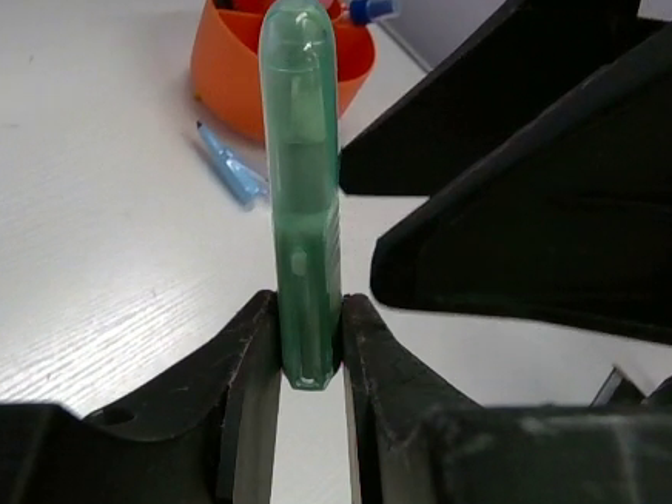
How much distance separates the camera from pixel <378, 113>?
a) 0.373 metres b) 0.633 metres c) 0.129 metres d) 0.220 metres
b
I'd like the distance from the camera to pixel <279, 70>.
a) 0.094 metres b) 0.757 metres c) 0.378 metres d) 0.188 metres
a
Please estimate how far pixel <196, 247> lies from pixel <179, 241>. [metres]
0.013 metres
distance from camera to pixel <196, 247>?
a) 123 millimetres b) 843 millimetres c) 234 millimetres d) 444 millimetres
d
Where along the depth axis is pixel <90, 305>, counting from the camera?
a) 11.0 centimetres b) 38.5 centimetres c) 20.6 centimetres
b
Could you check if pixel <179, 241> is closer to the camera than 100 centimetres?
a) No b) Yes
b
